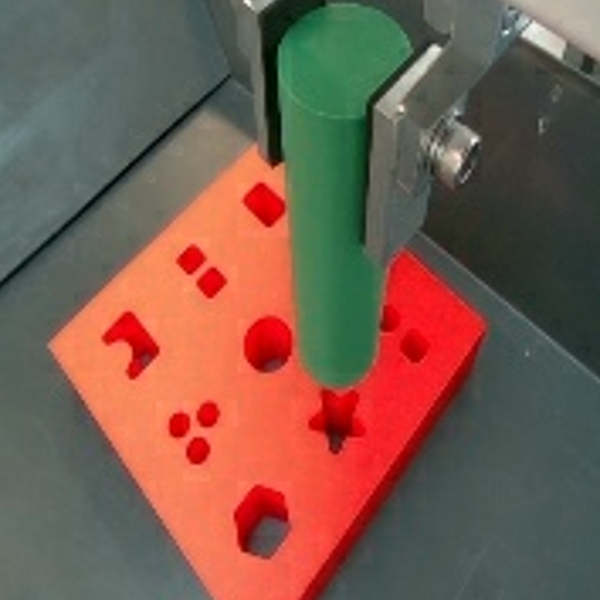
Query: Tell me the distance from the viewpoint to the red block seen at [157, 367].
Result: The red block seen at [157, 367] sits about 37.9 cm away.
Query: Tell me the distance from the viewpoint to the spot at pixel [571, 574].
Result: The spot at pixel [571, 574] sits about 35.2 cm away.
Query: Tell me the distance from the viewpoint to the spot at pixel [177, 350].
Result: The spot at pixel [177, 350] sits about 38.4 cm away.
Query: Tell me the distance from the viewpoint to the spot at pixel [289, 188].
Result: The spot at pixel [289, 188] sits about 13.9 cm away.
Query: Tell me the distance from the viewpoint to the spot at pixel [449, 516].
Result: The spot at pixel [449, 516] sits about 37.3 cm away.
